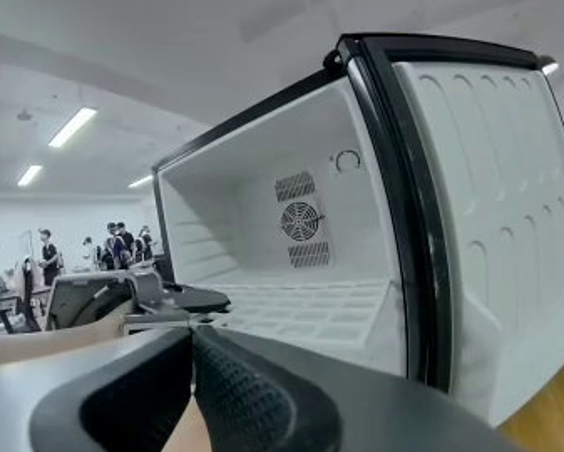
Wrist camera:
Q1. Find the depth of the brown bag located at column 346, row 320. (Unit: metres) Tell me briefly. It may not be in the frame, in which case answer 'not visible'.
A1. not visible

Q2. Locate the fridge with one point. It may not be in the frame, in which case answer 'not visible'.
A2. column 295, row 223

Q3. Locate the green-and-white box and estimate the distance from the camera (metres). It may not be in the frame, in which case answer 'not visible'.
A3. not visible

